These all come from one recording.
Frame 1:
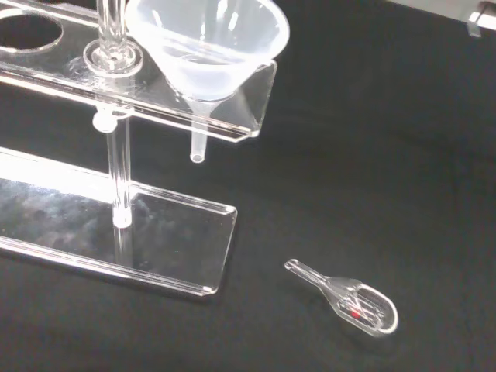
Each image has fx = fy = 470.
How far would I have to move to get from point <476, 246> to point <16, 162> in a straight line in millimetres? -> About 469 millimetres.
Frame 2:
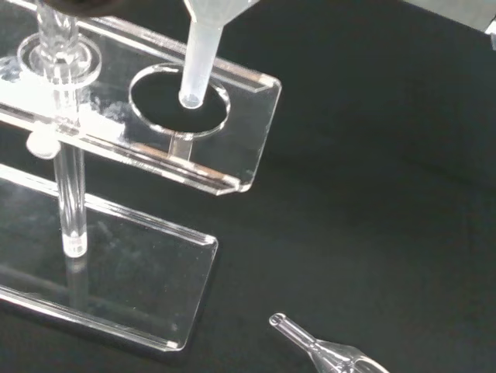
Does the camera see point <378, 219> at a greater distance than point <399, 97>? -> No.
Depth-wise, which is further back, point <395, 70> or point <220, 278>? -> Point <395, 70>.
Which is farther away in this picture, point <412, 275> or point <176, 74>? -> Point <412, 275>.
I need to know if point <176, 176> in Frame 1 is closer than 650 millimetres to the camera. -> Yes.
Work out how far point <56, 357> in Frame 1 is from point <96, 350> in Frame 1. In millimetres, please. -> About 29 millimetres.
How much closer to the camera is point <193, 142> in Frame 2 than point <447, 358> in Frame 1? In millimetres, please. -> 210 millimetres.
